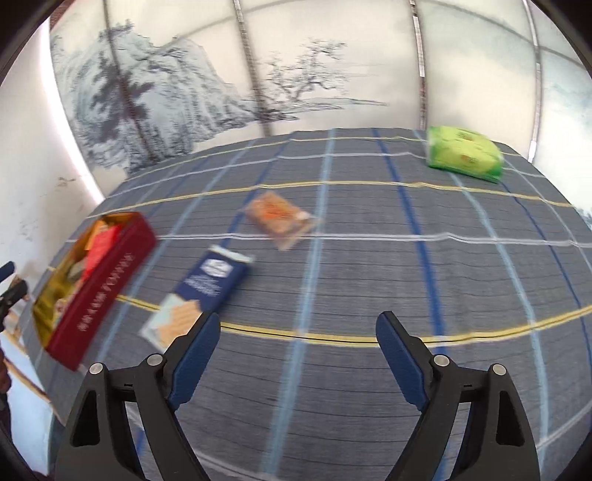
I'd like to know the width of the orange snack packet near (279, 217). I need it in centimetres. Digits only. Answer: 4.5
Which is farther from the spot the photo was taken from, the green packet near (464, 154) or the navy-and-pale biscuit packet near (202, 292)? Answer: green packet
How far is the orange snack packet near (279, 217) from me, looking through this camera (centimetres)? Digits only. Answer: 24.3
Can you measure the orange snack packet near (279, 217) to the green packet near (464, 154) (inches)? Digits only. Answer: 11.8
